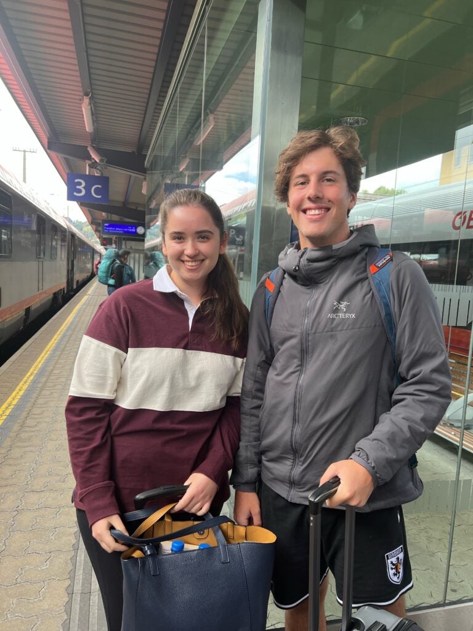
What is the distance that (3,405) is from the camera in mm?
5906

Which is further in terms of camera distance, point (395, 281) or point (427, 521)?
point (427, 521)

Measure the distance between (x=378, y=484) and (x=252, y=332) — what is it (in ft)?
2.23

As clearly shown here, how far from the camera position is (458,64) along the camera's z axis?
2.95 meters

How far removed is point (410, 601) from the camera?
99.9 inches

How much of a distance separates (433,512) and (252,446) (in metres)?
1.95

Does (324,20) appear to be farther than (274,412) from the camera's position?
Yes

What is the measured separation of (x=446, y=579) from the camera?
2.50 m

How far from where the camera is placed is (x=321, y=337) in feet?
4.93

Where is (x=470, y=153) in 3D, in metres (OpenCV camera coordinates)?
(1.30, -0.90, 2.49)

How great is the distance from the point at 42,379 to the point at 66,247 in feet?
40.6

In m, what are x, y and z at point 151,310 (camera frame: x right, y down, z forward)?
(-0.30, -0.02, 1.60)

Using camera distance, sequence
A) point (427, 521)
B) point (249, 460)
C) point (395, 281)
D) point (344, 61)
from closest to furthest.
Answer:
point (395, 281)
point (249, 460)
point (427, 521)
point (344, 61)

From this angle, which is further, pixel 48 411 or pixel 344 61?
pixel 48 411

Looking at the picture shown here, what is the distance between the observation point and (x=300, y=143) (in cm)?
156

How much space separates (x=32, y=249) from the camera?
10.4 meters

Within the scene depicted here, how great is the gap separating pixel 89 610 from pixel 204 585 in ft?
5.56

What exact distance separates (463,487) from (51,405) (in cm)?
502

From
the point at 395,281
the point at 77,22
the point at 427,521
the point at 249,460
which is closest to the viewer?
the point at 395,281

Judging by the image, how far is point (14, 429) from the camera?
202 inches

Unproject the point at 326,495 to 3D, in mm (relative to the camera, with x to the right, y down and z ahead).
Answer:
(238, 474, 1187)

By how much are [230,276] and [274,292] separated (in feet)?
0.71

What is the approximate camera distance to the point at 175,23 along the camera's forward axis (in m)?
5.40
